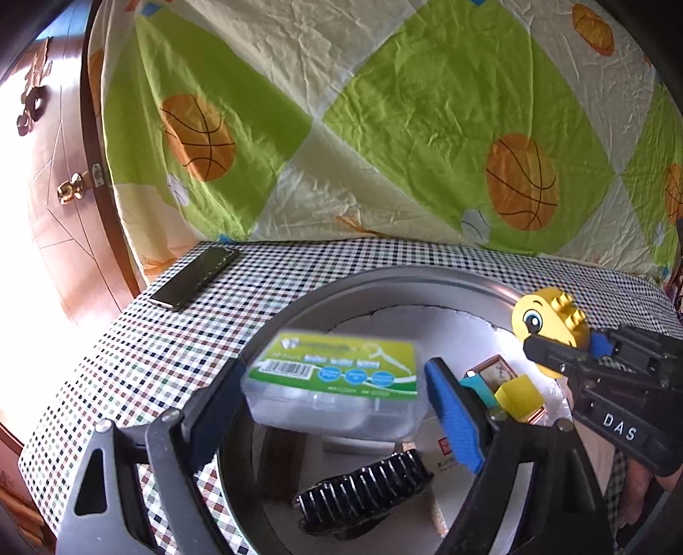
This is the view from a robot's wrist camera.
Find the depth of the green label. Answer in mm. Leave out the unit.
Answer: 104
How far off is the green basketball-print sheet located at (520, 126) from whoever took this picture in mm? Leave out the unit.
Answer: 242
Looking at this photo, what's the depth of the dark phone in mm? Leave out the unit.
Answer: 349
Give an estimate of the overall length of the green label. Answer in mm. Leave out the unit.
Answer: 67
